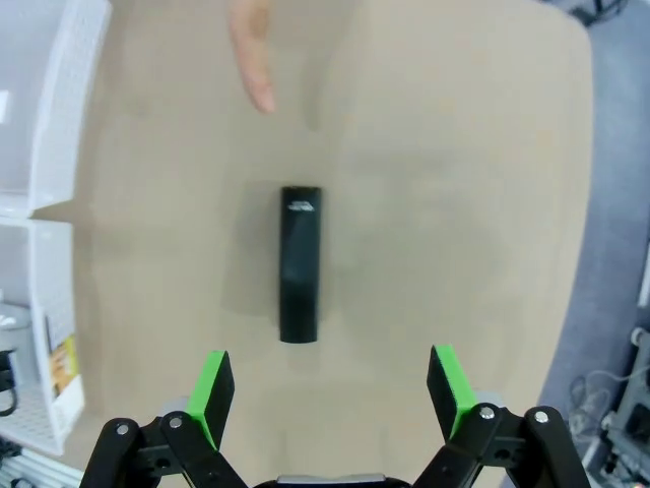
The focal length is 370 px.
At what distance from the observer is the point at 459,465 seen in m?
0.074

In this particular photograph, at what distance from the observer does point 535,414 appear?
8.7cm

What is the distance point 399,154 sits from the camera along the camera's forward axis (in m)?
0.291

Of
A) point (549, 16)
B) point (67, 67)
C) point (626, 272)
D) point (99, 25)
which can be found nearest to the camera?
point (67, 67)

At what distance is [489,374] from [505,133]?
231 mm

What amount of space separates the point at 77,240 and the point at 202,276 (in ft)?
0.412

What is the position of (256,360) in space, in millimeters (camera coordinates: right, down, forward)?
(-60, 96, 308)

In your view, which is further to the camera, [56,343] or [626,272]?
[626,272]

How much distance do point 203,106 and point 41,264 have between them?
0.181 meters

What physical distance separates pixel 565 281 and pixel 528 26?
25.9cm

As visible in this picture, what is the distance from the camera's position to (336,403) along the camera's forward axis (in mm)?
320

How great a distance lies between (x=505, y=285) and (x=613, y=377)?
1762mm

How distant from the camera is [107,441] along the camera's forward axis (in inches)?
3.11

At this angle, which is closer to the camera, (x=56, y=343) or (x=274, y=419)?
(x=56, y=343)

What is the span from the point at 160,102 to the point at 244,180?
0.331ft

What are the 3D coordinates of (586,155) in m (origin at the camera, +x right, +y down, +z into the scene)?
(0.267, -0.097, 0.302)

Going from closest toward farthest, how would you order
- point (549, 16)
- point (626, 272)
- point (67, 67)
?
point (67, 67) → point (549, 16) → point (626, 272)

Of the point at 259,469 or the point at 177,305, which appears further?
the point at 259,469

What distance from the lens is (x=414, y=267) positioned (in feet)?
1.004

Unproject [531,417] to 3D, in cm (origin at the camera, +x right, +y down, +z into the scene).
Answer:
(5.9, 4.8, 8.6)

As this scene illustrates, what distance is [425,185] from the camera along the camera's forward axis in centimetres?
29.6

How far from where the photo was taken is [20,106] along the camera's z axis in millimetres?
253

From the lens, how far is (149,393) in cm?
30.6
